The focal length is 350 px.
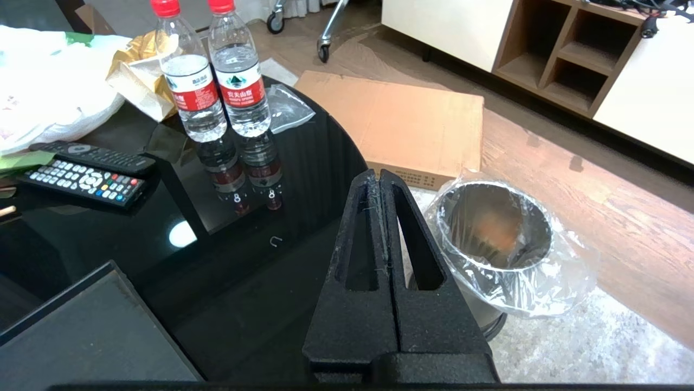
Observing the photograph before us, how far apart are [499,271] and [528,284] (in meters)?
0.047

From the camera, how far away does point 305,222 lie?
1.506 ft

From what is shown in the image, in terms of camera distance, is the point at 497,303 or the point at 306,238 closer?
the point at 306,238

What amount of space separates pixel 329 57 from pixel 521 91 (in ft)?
3.048

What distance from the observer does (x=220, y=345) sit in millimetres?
359

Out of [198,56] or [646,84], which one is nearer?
[198,56]

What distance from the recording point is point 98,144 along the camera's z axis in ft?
1.902

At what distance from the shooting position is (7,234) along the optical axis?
0.457 meters

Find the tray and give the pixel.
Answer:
(87, 330)

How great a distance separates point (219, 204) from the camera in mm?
482

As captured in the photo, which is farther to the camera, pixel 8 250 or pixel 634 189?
pixel 634 189

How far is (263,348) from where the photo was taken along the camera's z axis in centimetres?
35.6

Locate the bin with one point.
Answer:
(493, 227)

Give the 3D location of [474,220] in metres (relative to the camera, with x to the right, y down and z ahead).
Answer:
(0.271, 0.040, 0.752)

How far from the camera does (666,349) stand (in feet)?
2.546

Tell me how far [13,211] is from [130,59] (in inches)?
11.81

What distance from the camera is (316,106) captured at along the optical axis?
63.6 cm

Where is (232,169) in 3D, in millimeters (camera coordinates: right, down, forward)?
(-173, -48, 525)

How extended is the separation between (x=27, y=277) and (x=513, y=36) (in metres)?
1.527
